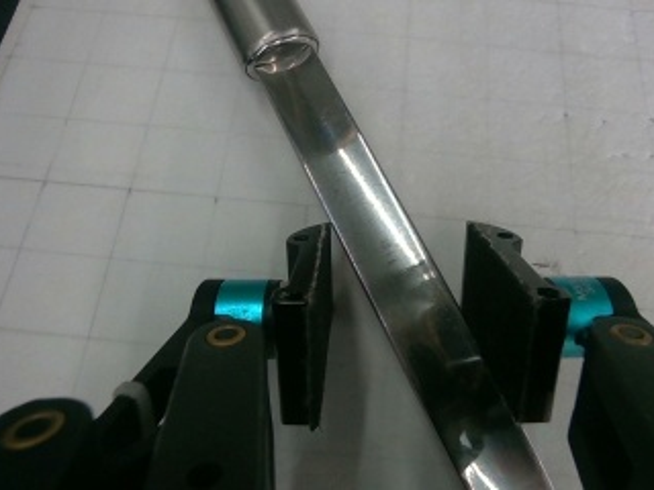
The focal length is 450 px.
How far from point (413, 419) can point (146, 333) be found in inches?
2.67

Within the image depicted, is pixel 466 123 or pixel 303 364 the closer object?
pixel 303 364

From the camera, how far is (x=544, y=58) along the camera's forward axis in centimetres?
12.9

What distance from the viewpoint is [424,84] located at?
0.417ft

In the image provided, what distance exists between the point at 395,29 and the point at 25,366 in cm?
13.5

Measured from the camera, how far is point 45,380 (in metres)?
0.109

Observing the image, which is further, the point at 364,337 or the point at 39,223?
the point at 39,223

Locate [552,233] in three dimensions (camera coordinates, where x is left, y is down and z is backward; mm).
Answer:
(-58, -3, -110)

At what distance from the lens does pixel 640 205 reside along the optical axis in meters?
0.112

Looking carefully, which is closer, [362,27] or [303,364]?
[303,364]

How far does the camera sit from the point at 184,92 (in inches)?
5.24

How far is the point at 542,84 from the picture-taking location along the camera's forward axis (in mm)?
126

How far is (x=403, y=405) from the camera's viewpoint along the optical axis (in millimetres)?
101

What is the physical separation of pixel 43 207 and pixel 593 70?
0.160 metres

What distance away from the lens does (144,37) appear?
14.0cm

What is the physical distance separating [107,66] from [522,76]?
0.406ft

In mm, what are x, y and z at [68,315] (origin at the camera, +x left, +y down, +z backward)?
(64, 17, -113)
